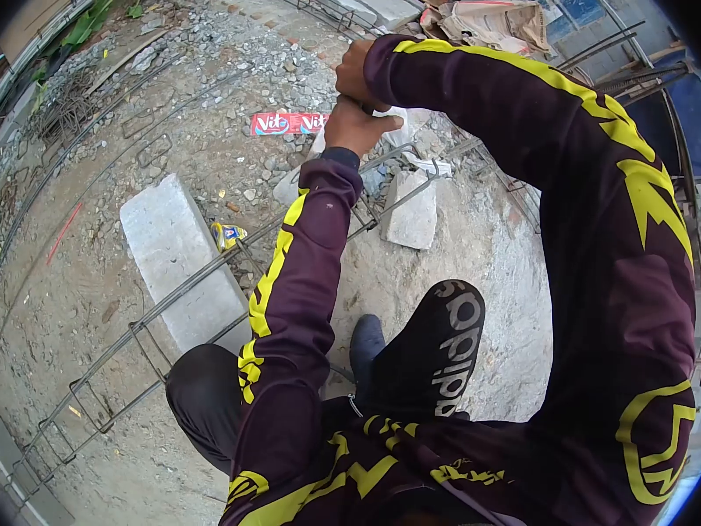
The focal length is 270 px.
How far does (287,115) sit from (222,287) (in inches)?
21.03

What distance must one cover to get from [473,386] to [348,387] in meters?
0.50

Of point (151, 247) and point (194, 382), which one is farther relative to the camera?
point (151, 247)

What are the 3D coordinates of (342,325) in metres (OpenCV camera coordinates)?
(-0.021, 0.160, 0.681)

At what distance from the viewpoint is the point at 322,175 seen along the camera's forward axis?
28.1cm

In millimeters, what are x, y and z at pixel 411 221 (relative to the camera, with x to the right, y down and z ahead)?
(165, -113, 716)

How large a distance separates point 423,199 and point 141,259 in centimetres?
69.4

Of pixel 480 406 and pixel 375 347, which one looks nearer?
pixel 375 347

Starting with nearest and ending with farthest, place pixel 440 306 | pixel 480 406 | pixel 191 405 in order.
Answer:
1. pixel 191 405
2. pixel 440 306
3. pixel 480 406

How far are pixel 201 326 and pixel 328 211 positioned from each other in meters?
0.31

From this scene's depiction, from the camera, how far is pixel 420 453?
0.597 ft

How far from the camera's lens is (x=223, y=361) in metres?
0.30

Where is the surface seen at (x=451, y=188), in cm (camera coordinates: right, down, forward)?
(32.5, -24.1, 80.2)

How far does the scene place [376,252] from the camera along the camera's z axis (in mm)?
741

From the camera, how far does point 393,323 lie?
745 millimetres

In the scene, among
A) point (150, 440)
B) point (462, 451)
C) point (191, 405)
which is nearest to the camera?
point (462, 451)

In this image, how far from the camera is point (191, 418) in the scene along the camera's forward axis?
0.845 feet

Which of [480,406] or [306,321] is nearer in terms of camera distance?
[306,321]

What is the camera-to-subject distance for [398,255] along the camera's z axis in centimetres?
75.6

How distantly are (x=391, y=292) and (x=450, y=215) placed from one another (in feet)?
1.00

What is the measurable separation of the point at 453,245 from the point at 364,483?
72.2 cm

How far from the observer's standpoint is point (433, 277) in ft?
2.55

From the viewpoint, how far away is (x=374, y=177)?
2.471ft
